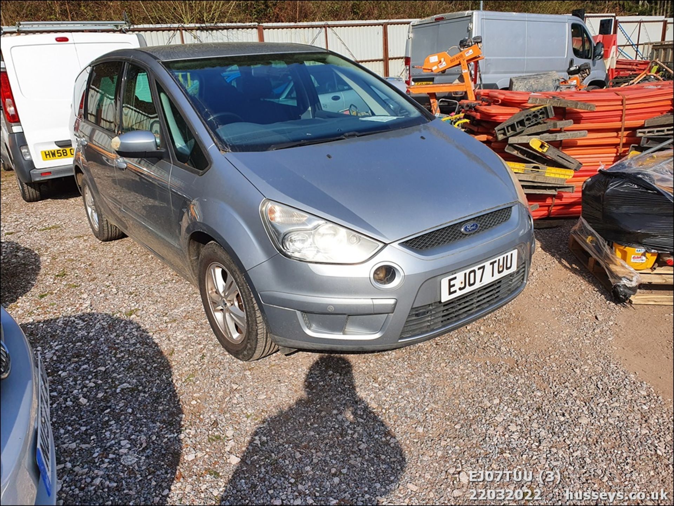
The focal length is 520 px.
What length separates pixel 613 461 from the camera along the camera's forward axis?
7.03 feet

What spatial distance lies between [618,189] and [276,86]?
234 cm

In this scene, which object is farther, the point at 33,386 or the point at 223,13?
the point at 223,13

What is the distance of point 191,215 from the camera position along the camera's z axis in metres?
2.88

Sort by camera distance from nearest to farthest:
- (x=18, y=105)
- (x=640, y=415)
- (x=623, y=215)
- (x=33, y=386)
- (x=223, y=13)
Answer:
1. (x=33, y=386)
2. (x=640, y=415)
3. (x=623, y=215)
4. (x=18, y=105)
5. (x=223, y=13)

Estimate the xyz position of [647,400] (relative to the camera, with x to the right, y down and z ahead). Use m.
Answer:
(1.46, 0.70, 2.43)

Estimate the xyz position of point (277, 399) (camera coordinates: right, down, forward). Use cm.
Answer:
(-31, 76, 267)

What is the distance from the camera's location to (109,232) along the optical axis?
4.84m

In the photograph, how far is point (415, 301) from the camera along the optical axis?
242cm

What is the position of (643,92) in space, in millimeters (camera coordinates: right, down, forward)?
(2995, -1568, 5035)

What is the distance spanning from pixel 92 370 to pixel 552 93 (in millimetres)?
4766

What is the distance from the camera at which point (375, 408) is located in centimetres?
257

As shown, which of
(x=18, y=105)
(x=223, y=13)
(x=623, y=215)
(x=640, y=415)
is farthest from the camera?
(x=223, y=13)

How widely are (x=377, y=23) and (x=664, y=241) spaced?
1489 centimetres

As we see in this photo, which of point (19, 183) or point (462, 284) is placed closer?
point (462, 284)

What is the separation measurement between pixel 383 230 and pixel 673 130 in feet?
13.1

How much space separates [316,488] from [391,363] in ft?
3.01

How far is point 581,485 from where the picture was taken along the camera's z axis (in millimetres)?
2055

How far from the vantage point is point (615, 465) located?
212cm

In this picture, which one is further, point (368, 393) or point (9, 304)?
point (9, 304)

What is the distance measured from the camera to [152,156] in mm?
3145

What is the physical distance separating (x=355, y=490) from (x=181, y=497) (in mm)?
727

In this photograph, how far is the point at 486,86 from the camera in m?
9.97
